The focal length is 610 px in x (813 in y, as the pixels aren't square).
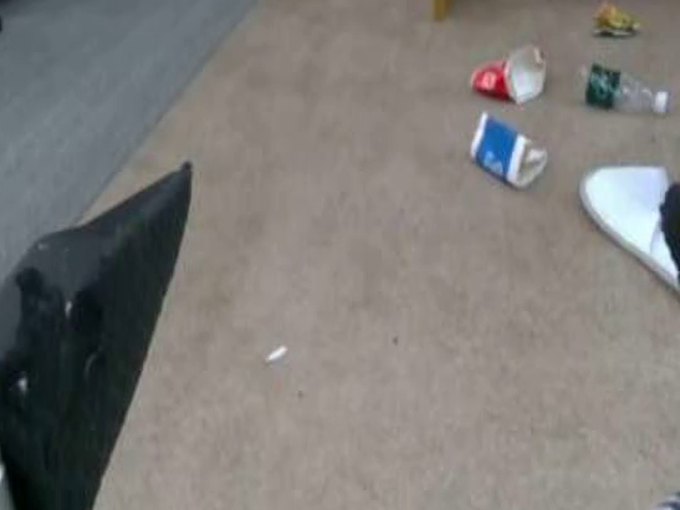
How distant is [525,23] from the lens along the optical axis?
4.702 feet

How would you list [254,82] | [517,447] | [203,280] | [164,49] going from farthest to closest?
[164,49] > [254,82] > [203,280] > [517,447]

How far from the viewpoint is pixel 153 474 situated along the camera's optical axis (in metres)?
0.659

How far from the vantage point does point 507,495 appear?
0.583 meters

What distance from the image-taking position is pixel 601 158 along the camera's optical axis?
0.969 m

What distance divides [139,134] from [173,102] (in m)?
0.137

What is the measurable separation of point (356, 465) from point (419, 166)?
1.621 ft

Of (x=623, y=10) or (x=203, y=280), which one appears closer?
(x=203, y=280)

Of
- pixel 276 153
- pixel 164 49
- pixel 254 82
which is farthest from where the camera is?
pixel 164 49

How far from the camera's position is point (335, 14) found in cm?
163.4

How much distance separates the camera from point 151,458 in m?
0.673

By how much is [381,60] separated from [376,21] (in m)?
0.216

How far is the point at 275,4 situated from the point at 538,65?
886mm

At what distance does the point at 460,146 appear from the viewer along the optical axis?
105.3 cm

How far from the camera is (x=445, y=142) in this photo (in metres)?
1.074

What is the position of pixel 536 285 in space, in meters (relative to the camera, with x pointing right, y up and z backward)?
(0.260, -0.029, -0.781)

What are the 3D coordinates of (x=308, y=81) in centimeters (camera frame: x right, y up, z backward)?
(-6.3, 29.0, -133.7)

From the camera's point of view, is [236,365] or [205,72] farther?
[205,72]

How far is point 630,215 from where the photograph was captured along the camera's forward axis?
80.8 centimetres

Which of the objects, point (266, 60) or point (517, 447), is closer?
point (517, 447)

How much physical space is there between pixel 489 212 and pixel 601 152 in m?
0.239

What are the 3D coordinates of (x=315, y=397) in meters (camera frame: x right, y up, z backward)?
(-0.025, -0.120, -0.702)

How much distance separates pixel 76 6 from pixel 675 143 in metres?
1.776
